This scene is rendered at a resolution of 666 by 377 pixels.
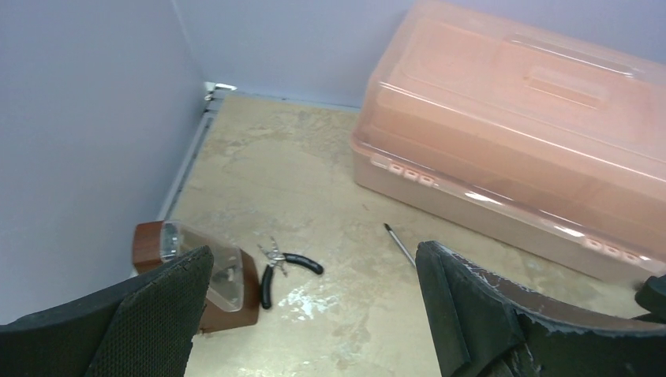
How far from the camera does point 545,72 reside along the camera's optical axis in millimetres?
377

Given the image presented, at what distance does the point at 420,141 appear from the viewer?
389 millimetres

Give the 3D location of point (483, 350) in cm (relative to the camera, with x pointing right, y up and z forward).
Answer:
(3.9, -4.2, 8.6)

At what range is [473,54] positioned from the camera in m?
0.382

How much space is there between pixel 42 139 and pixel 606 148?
1.832 feet

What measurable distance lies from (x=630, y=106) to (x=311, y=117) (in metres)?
0.438

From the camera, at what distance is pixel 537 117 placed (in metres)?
0.341

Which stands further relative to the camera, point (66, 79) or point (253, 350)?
point (253, 350)

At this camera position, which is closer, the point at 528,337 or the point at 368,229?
the point at 528,337

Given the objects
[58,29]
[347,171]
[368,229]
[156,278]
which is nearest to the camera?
[156,278]

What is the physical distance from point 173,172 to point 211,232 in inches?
5.89

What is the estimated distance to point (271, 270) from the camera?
460 mm

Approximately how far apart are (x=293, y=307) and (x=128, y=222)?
0.862ft

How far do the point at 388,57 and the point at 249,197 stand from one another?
287 millimetres

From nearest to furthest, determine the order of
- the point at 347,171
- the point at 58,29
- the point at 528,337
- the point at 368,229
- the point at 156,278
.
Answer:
the point at 528,337, the point at 156,278, the point at 58,29, the point at 368,229, the point at 347,171

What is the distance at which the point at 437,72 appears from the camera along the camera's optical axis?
1.191ft

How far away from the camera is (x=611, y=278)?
0.445m

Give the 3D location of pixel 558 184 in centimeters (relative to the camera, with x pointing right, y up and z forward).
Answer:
(24.0, 0.4, 35.5)

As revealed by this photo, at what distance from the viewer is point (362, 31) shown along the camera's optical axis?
0.507 metres

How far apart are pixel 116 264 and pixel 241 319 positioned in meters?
0.199

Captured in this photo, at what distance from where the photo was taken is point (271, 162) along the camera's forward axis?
0.555 metres

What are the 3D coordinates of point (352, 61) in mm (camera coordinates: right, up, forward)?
(31, 208, 554)

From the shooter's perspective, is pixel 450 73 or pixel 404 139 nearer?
pixel 450 73
